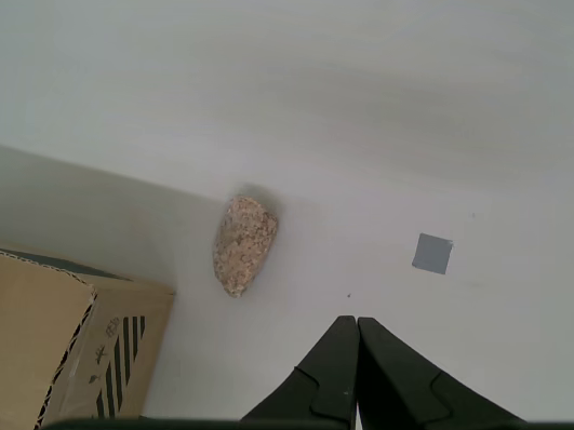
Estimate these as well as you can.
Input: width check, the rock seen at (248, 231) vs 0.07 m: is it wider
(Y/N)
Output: N
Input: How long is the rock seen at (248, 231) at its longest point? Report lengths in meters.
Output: 0.064
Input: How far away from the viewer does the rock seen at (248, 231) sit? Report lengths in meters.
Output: 0.297
